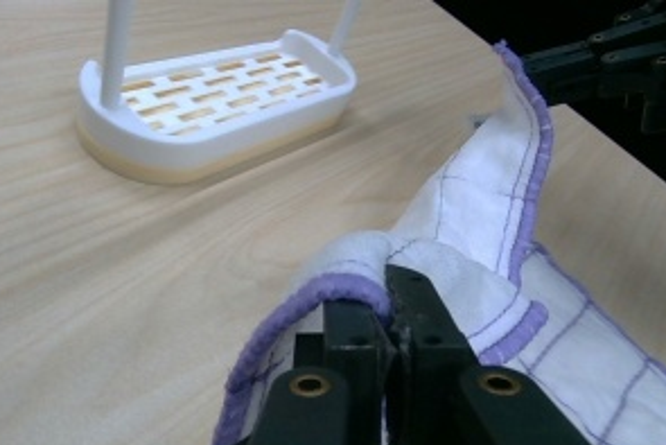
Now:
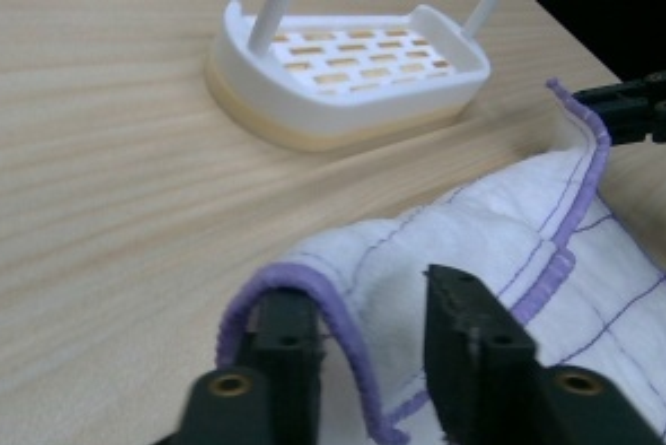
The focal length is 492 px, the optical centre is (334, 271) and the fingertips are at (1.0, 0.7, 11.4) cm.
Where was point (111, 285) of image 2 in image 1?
out of view
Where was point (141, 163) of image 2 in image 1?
[12, 219]
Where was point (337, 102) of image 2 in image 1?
[196, 139]
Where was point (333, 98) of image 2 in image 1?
[195, 134]
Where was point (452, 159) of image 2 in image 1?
[325, 169]
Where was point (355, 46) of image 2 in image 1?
[223, 78]
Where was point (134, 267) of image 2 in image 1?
[7, 311]
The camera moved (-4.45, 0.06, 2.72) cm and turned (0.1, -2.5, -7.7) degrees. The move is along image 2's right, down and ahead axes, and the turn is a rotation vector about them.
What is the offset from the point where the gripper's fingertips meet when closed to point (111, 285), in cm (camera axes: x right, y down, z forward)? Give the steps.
Match in image 1: out of view, so can't triangulate
Depth ≈ 12.7 cm
Right of the camera = (x − centre x) × depth ÷ focal length = (111 − 334) × 12.7 ÷ 492 = -5.8 cm
Down from the camera = (y − centre y) × depth ÷ focal length = (285 − 271) × 12.7 ÷ 492 = 0.4 cm
From the fingertips = (right, down, depth) − fingertips = (-5.8, 0.4, 12.7) − (1.0, 0.7, 11.4) = (-6.8, -0.3, 1.3) cm
Would closing now pinch that exact spot? no
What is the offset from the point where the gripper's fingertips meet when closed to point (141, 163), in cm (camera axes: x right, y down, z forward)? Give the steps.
Match in image 1: (12, 219)
Lens distortion: small
With the camera's turn undone = (12, 219) rotated by (-0.1, 2.5, 7.7) degrees = (51, 181)
Parallax in x = 51 − 141 = -90 px
Pixels from centre = 51 − 334 = -283 px
Depth = (focal length × move right − pixels from centre × move ahead) ÷ parallax = (492 × (-4.45) − (-283) × 2.72) ÷ (-90) = (-2189.4 − (-769.76)) ÷ (-90) = -1419.64 ÷ (-90) = 15.8 cm
Right of the camera = (x − centre x) × depth ÷ focal length = (141 − 334) × 15.8 ÷ 492 = -6.2 cm
Down from the camera = (y − centre y) × depth ÷ focal length = (163 − 271) × 15.8 ÷ 492 = -3.5 cm
From the fingertips = (right, down, depth) − fingertips = (-6.2, -3.5, 15.8) − (1.0, 0.7, 11.4) = (-7.2, -4.2, 4.4) cm
Would closing now pinch that exact spot? no
